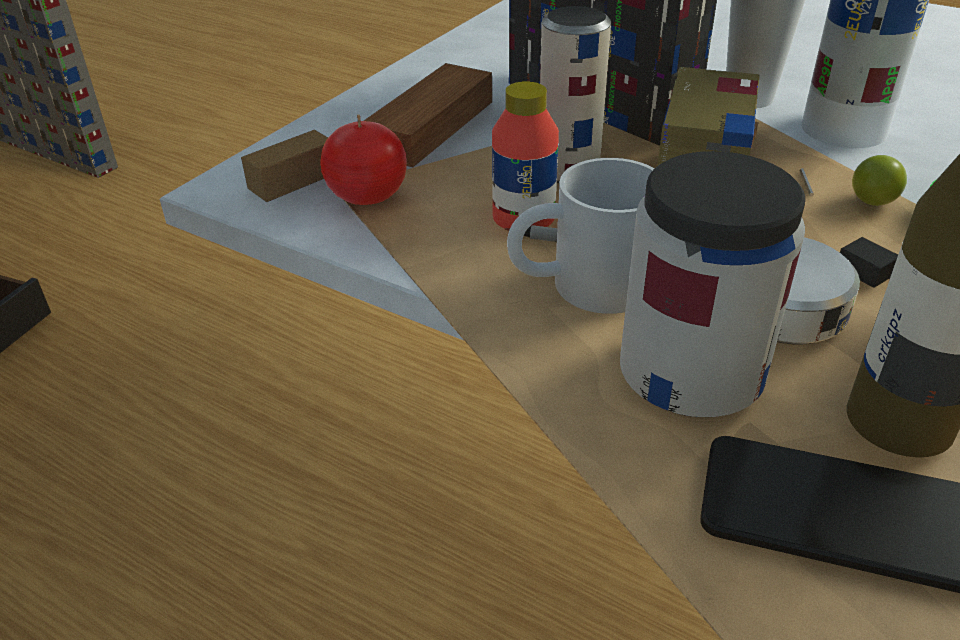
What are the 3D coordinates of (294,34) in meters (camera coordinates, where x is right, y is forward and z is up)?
(-0.578, 2.689, 0.890)

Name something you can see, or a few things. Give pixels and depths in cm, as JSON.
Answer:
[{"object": "jar", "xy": [710, 281], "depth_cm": 44.4}, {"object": "bottle", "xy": [523, 155], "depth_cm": 63.0}]

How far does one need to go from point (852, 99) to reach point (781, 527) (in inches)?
18.10

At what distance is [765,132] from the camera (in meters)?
0.796

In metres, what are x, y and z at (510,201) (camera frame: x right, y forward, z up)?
(0.023, 0.657, 0.090)

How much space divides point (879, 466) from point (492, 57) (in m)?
0.639

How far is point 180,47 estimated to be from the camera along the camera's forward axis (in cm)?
262.0

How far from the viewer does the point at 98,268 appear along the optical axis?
171.2 centimetres

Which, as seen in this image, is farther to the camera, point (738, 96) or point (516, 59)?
point (516, 59)

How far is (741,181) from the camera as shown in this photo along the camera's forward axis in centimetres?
46.2

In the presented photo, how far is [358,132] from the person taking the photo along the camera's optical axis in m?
0.671

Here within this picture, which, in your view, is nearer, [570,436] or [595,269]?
[570,436]

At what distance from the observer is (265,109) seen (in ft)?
7.447

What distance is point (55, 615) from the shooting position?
110.7 centimetres

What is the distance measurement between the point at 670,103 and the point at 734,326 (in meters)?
0.267

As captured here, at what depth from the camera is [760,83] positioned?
82.1 cm

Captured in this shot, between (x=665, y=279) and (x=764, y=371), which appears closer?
(x=665, y=279)

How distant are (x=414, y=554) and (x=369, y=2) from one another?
7.357ft
